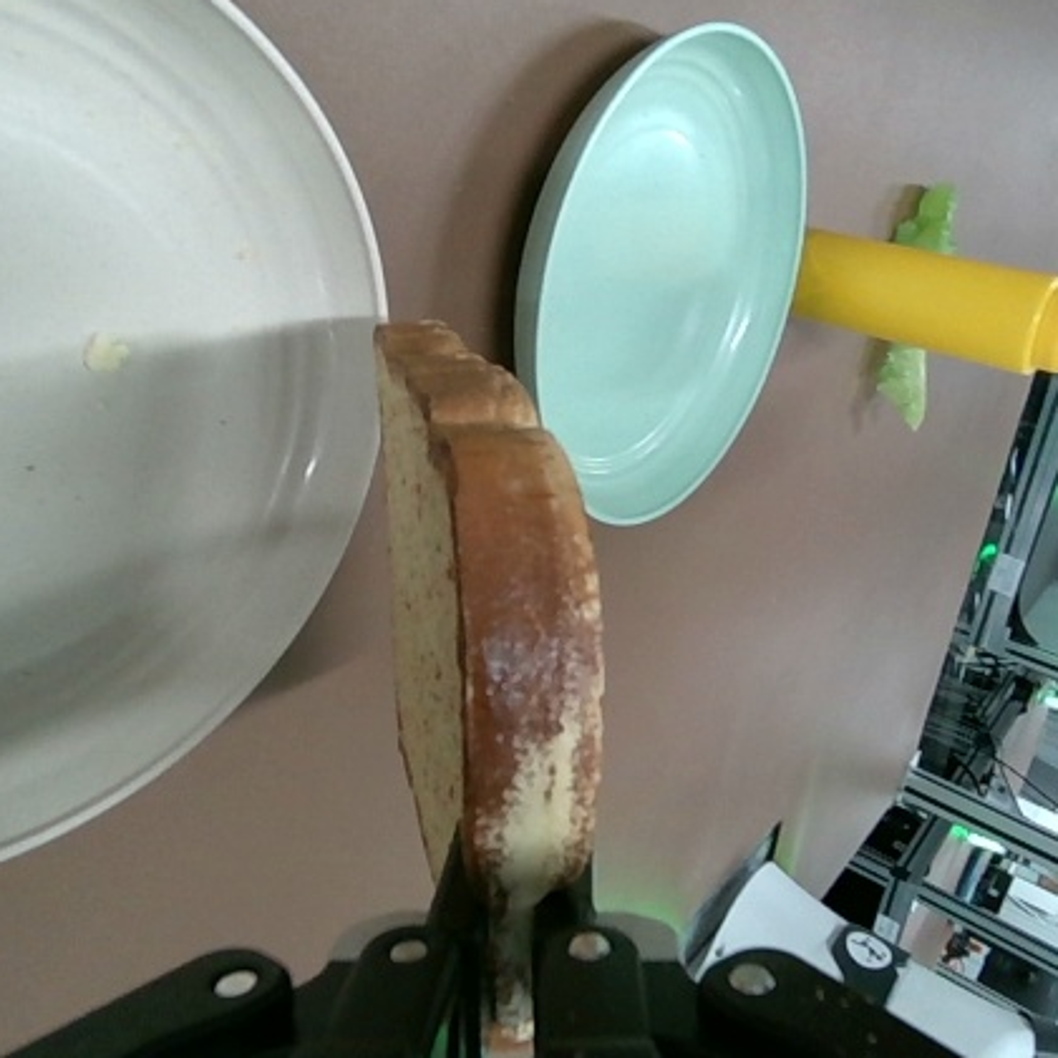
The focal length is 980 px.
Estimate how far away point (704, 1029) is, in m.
0.108
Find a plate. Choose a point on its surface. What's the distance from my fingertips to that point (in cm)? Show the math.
Where the fingertips would meet: pixel (521, 873), depth ≈ 16.4 cm
Plate: pixel (666, 230), depth ≈ 40.6 cm
Forward = object depth − fingertip depth = 40.6 − 16.4 = 24.2 cm
Right of the fingertips ≈ 4.5 cm
Down from the fingertips ≈ -17.7 cm
Total distance = √(forward² + right² + down²) = √(24.2² + 4.5² + (-17.7)²) = 30.3 cm
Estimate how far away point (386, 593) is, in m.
0.343
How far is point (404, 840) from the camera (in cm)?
40.0
